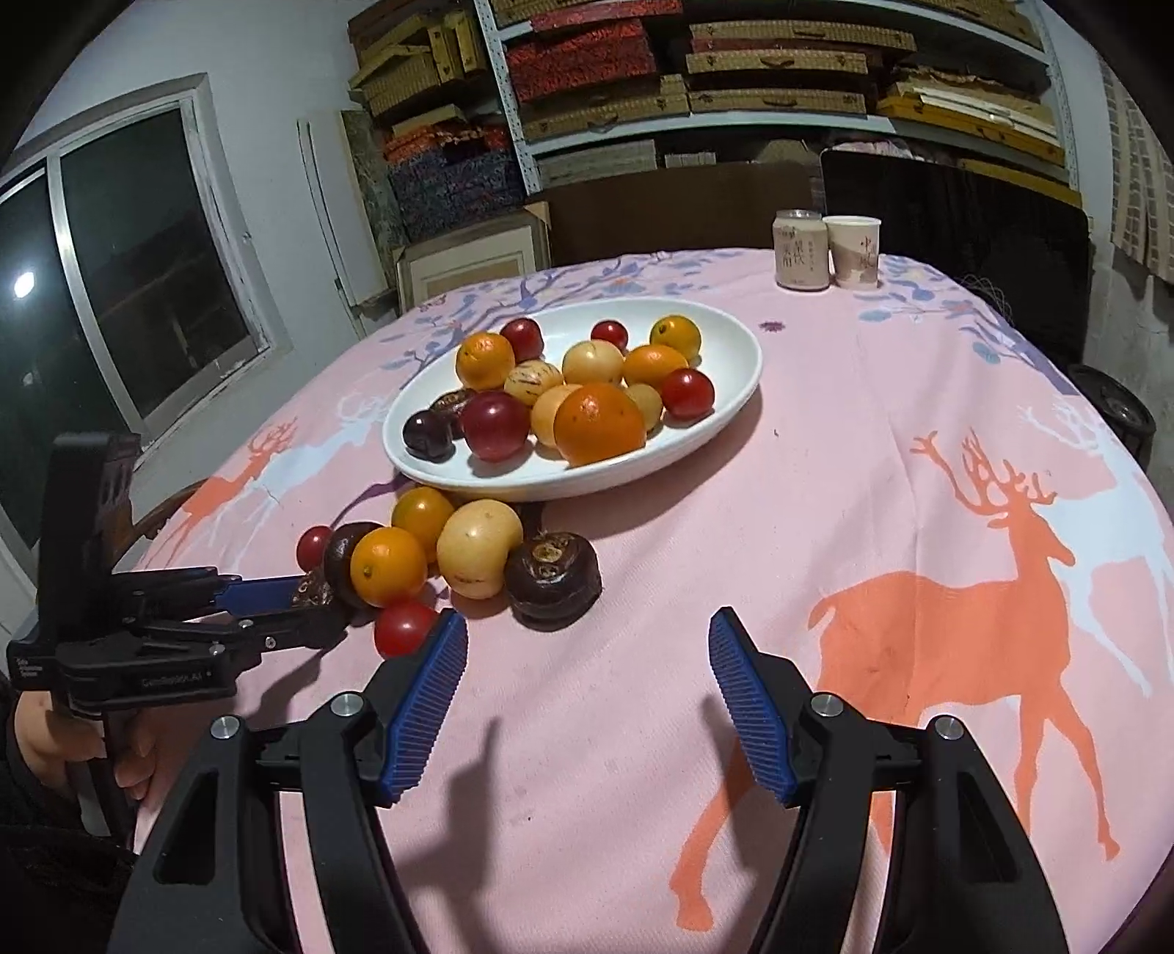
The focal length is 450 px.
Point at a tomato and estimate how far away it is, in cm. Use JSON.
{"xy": [687, 392], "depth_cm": 24.3}
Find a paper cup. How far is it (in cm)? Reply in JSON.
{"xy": [853, 236], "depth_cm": 37.2}
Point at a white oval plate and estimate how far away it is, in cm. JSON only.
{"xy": [731, 356], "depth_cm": 28.2}
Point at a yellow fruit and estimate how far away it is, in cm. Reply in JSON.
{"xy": [679, 332], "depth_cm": 28.8}
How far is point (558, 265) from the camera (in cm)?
134.1
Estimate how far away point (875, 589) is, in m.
0.146
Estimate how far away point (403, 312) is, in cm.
151.3
